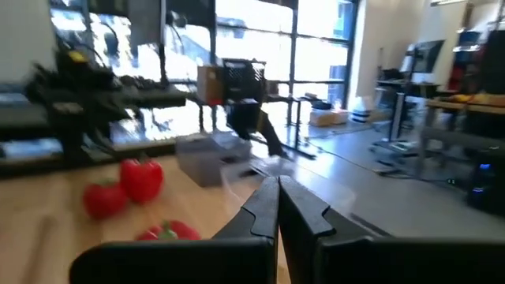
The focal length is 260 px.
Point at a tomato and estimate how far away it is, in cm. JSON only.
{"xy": [104, 197], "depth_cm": 41.1}
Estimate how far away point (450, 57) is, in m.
3.539
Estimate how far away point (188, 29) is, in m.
3.391
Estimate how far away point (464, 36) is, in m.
3.879
